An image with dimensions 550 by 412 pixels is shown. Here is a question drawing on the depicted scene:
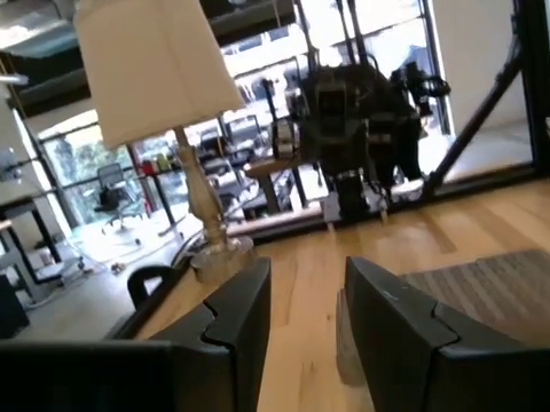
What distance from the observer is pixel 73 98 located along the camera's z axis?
184.87 inches

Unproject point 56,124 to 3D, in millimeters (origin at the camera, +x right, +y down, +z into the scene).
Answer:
(-2768, -1038, 4690)

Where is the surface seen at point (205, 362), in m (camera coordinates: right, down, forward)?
(-0.008, 0.019, 0.045)

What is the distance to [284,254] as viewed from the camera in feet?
2.30

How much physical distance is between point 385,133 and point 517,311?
1.114 feet

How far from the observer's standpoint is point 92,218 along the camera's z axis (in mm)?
4714

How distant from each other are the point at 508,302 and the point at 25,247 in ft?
14.28

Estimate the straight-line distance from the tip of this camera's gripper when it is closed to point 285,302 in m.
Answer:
0.43

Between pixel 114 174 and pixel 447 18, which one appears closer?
pixel 447 18

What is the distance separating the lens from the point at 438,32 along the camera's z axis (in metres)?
4.00

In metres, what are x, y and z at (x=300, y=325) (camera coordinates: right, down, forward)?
(0.032, 0.149, 0.459)

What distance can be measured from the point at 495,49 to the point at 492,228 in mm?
4317

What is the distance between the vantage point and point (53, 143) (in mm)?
4575

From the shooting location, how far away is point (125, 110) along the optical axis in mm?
568

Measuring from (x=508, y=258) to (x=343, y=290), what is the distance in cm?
20.5

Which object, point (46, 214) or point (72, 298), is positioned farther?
point (46, 214)

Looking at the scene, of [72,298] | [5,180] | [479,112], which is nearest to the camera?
[479,112]

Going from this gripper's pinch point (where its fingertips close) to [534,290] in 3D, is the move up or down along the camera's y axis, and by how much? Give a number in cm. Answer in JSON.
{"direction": "down", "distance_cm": 4.8}

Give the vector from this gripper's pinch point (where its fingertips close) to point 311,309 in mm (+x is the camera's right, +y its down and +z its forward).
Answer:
(37, 117, 381)

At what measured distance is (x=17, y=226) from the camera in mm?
3672

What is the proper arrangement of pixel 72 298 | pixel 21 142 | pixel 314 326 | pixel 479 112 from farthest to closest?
pixel 21 142 > pixel 72 298 > pixel 479 112 > pixel 314 326

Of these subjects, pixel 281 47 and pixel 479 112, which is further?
pixel 281 47

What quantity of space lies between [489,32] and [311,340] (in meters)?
4.61

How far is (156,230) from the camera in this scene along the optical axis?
454.5cm

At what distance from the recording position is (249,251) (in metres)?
0.70

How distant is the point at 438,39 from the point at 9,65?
5.06 m

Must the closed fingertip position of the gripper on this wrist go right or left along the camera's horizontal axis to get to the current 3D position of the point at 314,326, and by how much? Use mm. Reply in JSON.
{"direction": "right", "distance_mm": 38}
